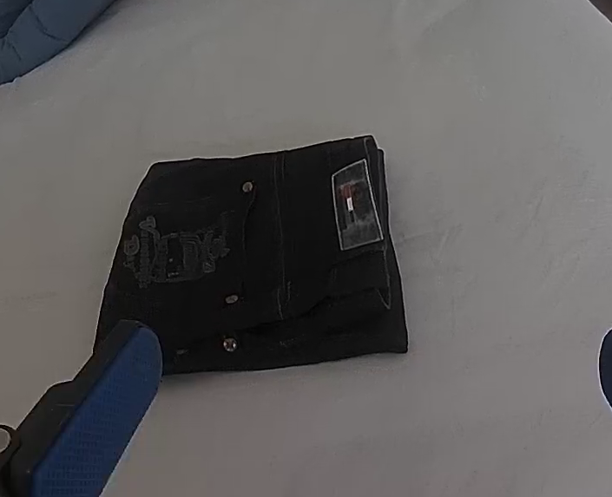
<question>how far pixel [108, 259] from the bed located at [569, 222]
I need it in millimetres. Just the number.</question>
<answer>432</answer>
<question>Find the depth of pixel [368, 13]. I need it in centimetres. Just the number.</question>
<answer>76.6</answer>
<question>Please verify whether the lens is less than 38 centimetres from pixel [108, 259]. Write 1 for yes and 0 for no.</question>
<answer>0</answer>
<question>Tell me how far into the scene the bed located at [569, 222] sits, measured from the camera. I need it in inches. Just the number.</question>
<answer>15.9</answer>
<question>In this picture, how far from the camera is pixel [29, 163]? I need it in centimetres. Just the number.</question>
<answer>70.3</answer>
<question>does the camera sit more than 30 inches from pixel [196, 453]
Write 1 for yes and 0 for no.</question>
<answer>0</answer>
